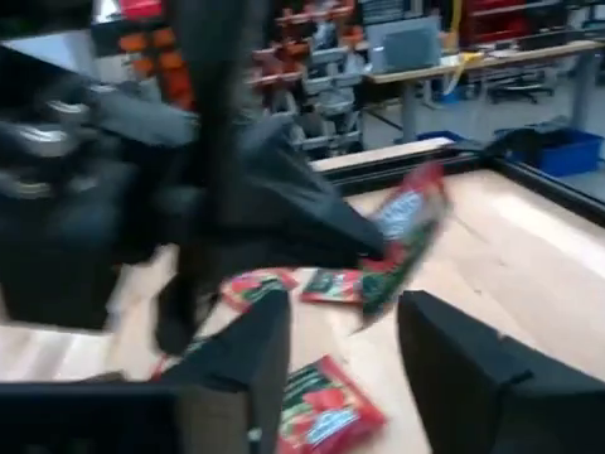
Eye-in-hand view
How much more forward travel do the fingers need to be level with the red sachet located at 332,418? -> 10.4 cm
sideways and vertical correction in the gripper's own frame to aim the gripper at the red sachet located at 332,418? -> right by 0.6 cm; down by 14.7 cm
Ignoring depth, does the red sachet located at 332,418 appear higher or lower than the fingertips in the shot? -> lower
